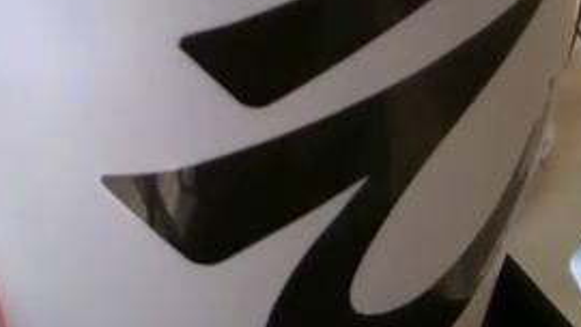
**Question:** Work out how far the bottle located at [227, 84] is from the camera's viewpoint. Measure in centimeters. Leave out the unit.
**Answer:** 5

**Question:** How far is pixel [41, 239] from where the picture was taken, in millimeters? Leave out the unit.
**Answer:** 61

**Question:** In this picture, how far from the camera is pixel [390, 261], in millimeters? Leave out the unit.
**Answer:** 66

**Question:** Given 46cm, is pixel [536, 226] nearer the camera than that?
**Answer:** No

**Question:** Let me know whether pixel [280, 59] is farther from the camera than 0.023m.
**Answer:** Yes

